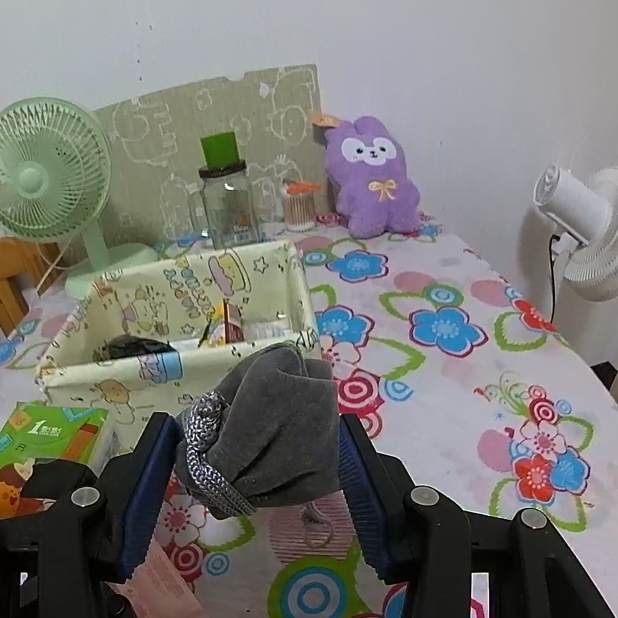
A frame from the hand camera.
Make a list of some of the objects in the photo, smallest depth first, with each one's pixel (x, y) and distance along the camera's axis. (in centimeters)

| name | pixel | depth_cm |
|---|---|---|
| glass jar | [226, 193] | 53.2 |
| purple plush toy | [366, 168] | 54.0 |
| toothpick container | [299, 208] | 60.9 |

